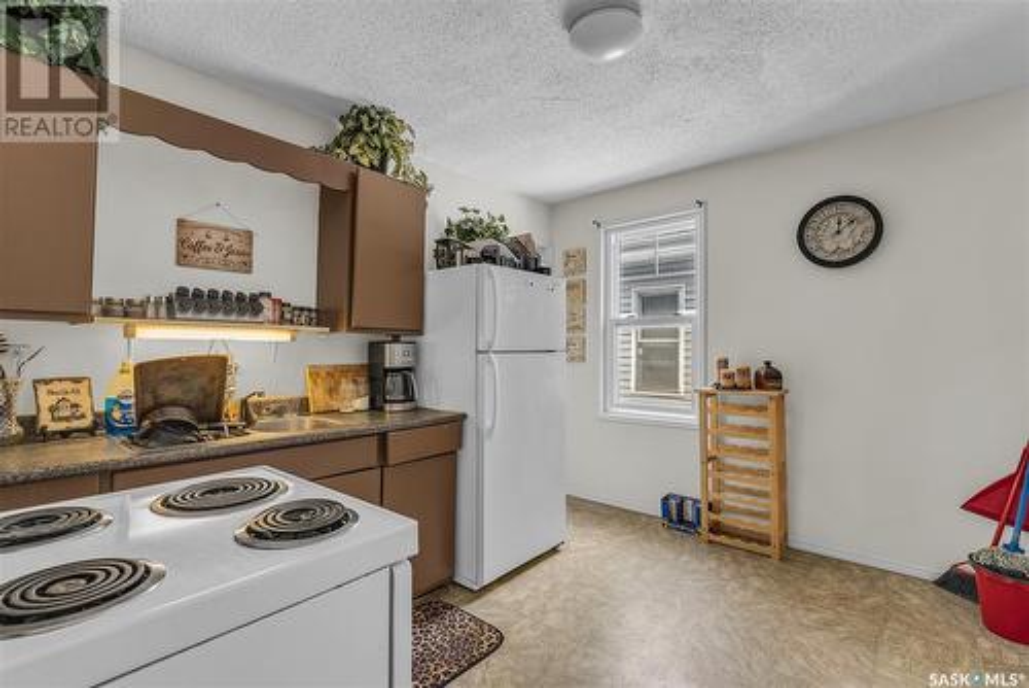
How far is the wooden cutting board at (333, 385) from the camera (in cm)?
277.3
